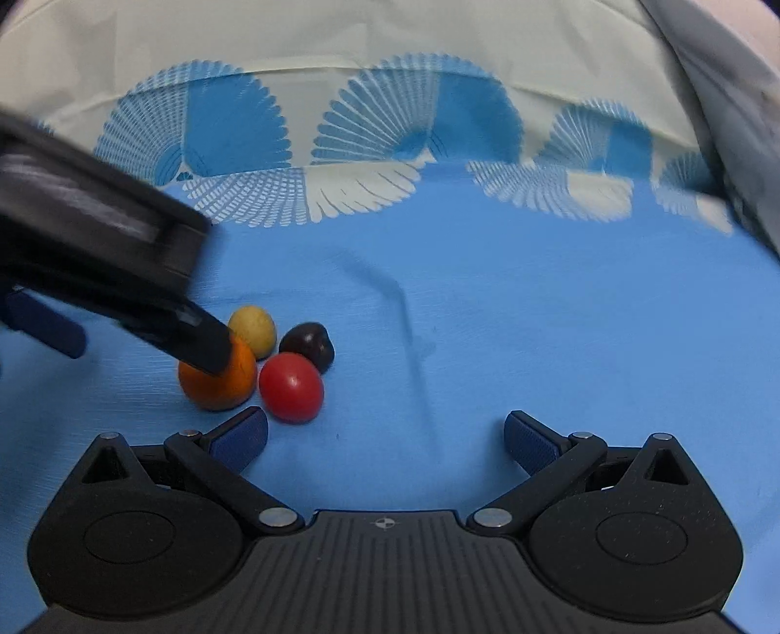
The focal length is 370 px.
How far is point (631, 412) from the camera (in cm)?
15.5
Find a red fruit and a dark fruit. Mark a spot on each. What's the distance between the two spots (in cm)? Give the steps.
Red fruit: pixel (291, 382), depth ≈ 14.6 cm
Dark fruit: pixel (307, 340), depth ≈ 17.1 cm
Offset across the image ≈ 1.6 cm
Depth offset = 17.1 − 14.6 = 2.5 cm
Distance = √(offset across the image² + depth offset²) = √(1.6² + 2.5²) = 3.0 cm
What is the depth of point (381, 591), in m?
0.041
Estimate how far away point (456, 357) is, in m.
0.185
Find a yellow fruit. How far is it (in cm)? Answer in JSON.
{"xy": [253, 324], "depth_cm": 17.8}
